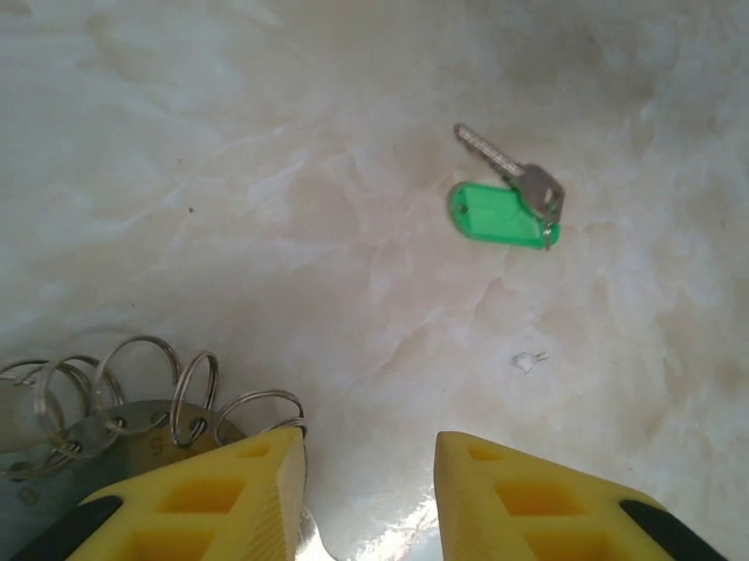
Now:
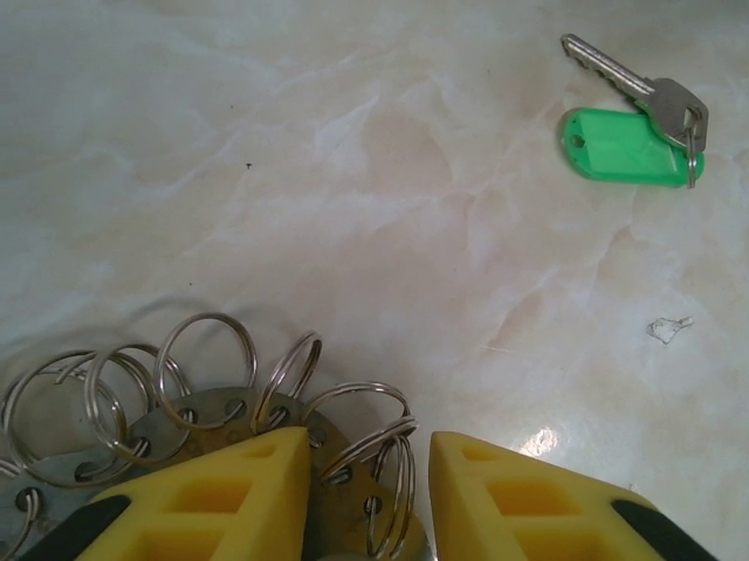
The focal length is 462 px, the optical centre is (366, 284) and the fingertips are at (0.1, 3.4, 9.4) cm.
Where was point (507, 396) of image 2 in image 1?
[396, 410]
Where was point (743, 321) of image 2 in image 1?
[587, 357]
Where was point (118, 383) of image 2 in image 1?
[61, 391]
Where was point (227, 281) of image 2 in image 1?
[164, 306]
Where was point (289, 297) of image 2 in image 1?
[218, 321]
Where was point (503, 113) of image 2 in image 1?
[405, 182]
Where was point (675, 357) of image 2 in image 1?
[533, 383]
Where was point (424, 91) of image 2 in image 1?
[341, 160]
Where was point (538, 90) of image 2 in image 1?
[434, 166]
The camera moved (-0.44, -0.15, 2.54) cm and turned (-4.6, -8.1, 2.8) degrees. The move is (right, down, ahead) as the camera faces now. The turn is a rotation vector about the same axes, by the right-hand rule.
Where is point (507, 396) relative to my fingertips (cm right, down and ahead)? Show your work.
In image 1: (396, 410)
Lens distortion: small
Without the rotation = (396, 410) rotated by (4.6, 8.1, -2.8) degrees = (467, 370)
Parallax in x = 467 - 507 = -40 px
Pixels from centre = 467 - 366 = 101 px
Depth = (focal length * move right - pixels from centre * move ahead) / parallax = (462 * (-0.44) - 101 * 2.54) / (-40) = (-203.28 - 256.54) / (-40) = -459.82 / (-40) = 11.5 cm
Right of the camera = (x - centre x) * depth / focal length = (507 - 366) * 11.5 / 462 = 3.5 cm
Down from the camera = (y - centre y) * depth / focal length = (396 - 284) * 11.5 / 462 = 2.8 cm
Offset = (right, down, depth) - fingertips = (3.5, 2.8, 11.5) - (0.1, 3.4, 9.4) = (3.4, -0.6, 2.1) cm
Between the fingers? no
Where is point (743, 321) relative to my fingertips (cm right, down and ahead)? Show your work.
In image 1: (587, 357)
Lens distortion: small
Without the rotation = (587, 357) rotated by (4.6, 8.1, -2.8) degrees = (674, 311)
Parallax in x = 674 - 743 = -69 px
Pixels from centre = 674 - 366 = 308 px
Depth = (focal length * move right - pixels from centre * move ahead) / parallax = (462 * (-0.44) - 308 * 2.54) / (-69) = (-203.28 - 782.32) / (-69) = -985.6 / (-69) = 14.3 cm
Right of the camera = (x - centre x) * depth / focal length = (743 - 366) * 14.3 / 462 = 11.7 cm
Down from the camera = (y - centre y) * depth / focal length = (321 - 284) * 14.3 / 462 = 1.1 cm
Offset = (right, down, depth) - fingertips = (11.7, 1.1, 14.3) - (0.1, 3.4, 9.4) = (11.6, -2.3, 4.9) cm
Between the fingers? no
